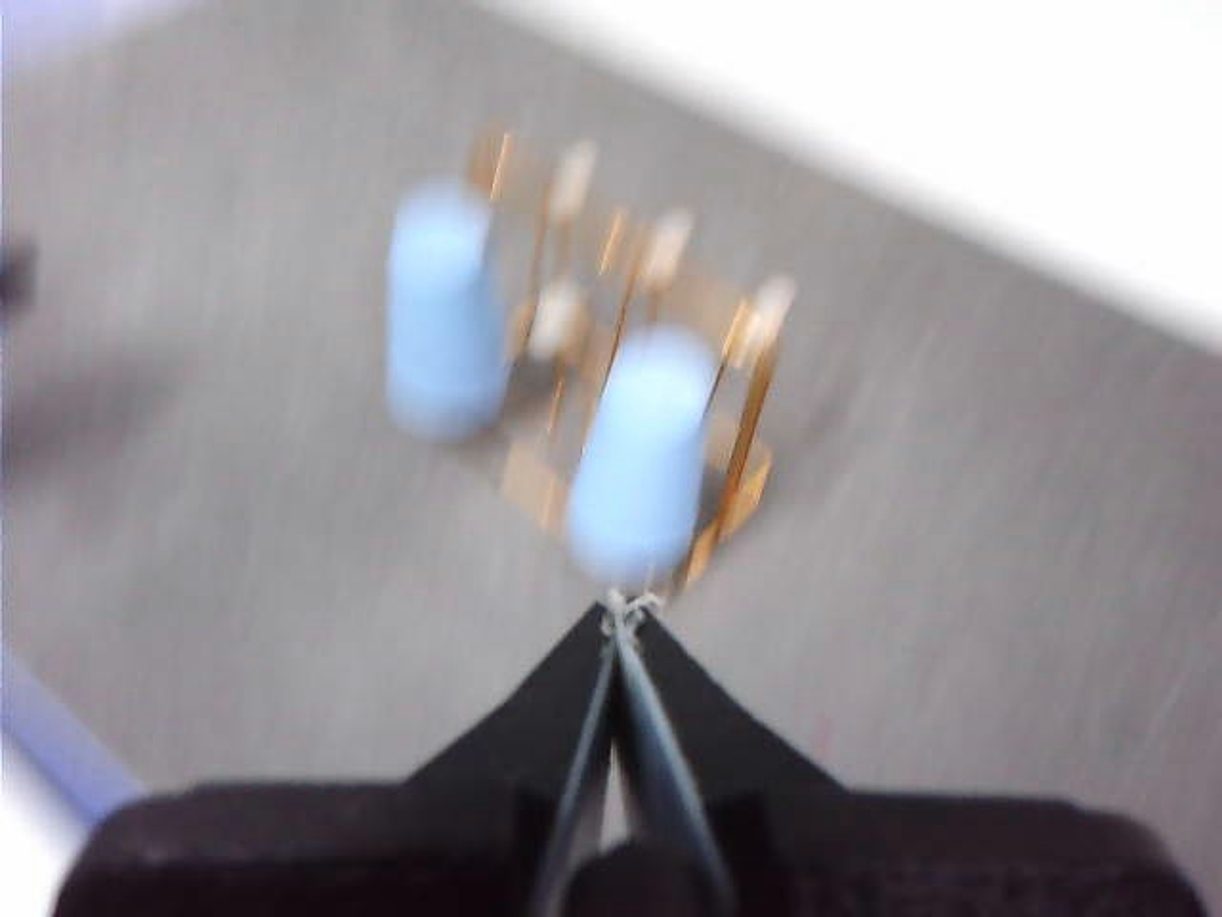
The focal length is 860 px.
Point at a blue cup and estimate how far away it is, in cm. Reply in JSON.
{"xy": [634, 497], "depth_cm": 48.3}
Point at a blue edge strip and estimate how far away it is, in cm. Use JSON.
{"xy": [90, 778], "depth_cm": 45.5}
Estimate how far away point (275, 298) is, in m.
0.674
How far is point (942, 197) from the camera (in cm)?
82.3
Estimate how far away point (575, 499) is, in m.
0.517
